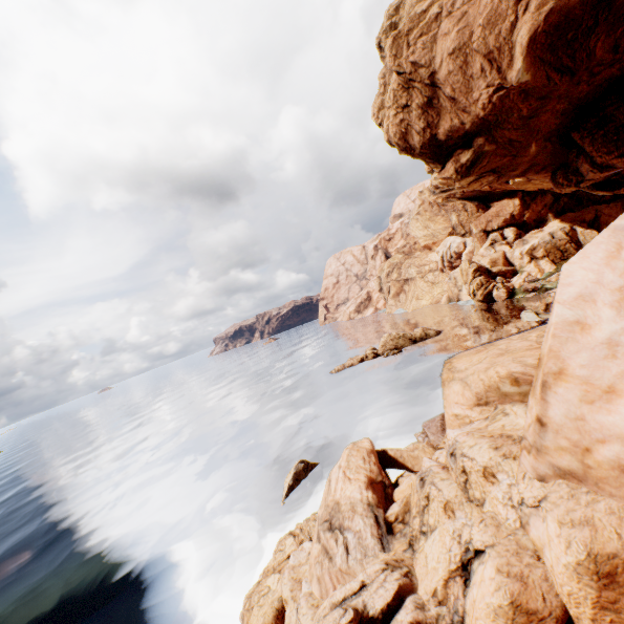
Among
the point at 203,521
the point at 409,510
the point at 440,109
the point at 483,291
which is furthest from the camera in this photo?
the point at 483,291

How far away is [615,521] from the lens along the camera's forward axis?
4.61 m

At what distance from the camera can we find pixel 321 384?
4619cm

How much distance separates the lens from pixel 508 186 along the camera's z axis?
5743 cm

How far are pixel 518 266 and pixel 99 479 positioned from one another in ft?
229

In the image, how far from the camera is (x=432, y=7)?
94.2 feet

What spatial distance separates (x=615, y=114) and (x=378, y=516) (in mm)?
36586

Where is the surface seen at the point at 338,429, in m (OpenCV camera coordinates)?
(2.27, 10.15, 29.03)

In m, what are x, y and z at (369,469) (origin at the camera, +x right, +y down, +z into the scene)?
(1.79, 4.89, 10.45)

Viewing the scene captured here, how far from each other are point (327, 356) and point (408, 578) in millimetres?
58677

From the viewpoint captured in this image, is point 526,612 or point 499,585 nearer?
point 526,612

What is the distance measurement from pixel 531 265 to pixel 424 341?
24.9 m

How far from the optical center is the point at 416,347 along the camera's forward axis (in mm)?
46341

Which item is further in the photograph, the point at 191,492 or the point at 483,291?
the point at 483,291

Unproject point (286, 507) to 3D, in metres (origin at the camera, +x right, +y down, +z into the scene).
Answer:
(-1.52, 11.84, 20.45)

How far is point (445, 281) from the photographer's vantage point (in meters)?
76.4

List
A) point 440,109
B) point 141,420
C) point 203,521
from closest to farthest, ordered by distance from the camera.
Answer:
point 203,521 < point 440,109 < point 141,420

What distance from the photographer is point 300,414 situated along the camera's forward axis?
36.6 m

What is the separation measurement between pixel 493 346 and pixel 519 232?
6450 centimetres

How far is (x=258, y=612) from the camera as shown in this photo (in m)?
10.8

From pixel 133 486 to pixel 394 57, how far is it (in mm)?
49058

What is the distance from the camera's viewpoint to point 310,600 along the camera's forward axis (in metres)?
8.45

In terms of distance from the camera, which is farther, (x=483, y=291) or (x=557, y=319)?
(x=483, y=291)
